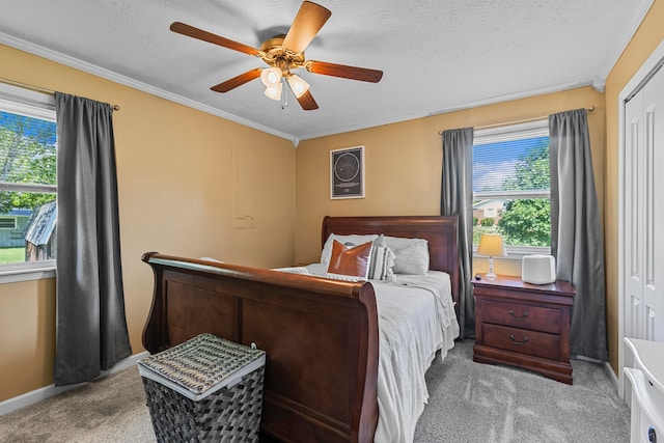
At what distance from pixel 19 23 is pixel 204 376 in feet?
7.99

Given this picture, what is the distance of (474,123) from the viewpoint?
323cm

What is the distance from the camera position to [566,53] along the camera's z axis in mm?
2258

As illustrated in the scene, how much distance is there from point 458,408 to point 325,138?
3.41 meters

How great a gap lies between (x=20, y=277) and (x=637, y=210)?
4.17m

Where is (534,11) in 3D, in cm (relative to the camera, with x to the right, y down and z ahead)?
(120, -124, 181)

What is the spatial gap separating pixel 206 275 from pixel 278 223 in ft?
7.75

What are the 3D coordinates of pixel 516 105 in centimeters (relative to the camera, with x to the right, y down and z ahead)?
(184, -116, 304)

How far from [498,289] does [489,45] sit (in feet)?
6.33

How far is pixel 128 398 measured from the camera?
7.14 feet

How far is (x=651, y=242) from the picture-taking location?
177 cm

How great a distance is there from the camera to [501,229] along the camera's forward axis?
10.5 feet

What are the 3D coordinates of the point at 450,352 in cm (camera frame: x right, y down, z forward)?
(114, 125, 292)

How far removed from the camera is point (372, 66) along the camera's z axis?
2457 mm

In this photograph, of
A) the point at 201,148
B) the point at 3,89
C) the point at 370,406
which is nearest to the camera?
the point at 370,406

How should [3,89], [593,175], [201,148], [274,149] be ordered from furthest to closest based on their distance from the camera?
[274,149] > [201,148] > [593,175] > [3,89]

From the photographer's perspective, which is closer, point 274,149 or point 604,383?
point 604,383

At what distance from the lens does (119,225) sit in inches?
102

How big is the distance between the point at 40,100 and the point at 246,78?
153 cm

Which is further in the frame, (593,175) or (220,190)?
(220,190)

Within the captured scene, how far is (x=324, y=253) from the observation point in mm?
3639

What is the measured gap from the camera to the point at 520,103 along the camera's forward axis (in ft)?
9.92

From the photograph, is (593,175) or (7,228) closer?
(7,228)
